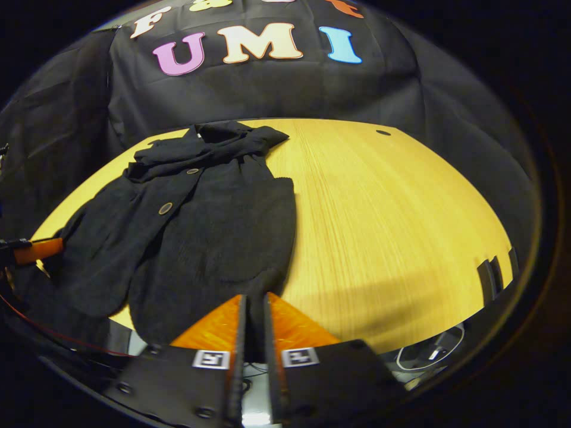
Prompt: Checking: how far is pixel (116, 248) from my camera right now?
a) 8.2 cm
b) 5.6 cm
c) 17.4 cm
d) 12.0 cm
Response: c

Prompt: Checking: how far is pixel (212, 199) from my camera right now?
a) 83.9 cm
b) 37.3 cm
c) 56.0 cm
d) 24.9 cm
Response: d

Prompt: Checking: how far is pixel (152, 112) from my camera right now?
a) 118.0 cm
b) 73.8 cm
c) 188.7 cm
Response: b

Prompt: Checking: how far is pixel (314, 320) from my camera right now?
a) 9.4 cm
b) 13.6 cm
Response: b

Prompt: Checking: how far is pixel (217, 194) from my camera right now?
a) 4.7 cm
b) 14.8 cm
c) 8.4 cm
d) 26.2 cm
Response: d

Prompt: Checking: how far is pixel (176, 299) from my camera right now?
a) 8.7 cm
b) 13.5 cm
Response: b

